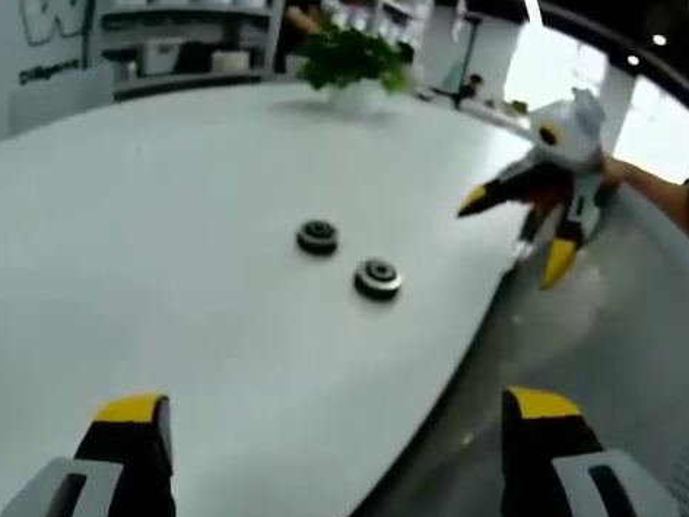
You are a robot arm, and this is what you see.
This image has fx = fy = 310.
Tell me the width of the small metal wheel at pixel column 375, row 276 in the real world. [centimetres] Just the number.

3.9

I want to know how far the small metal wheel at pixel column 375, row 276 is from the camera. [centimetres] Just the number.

27.2

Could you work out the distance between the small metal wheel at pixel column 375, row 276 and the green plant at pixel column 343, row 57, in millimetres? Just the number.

746

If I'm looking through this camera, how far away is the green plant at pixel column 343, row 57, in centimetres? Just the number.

75.3

